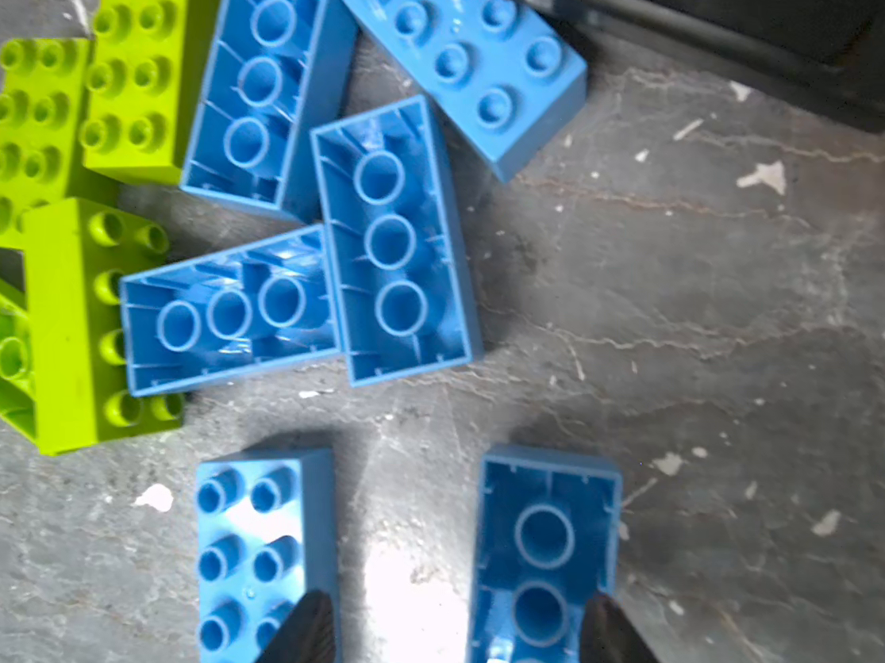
Q: Of the two ends of the x-interval covering the bumps-up blue brick at (x=258, y=561) and the upside-down blue brick at (x=541, y=603), which, left or right, is set by the bumps-up blue brick at (x=258, y=561)?
A: left
Q: A pointer held at the bumps-up blue brick at (x=258, y=561) should indicate the upside-down blue brick at (x=541, y=603). Which way in the image does it aim horizontally, right or left?
A: right
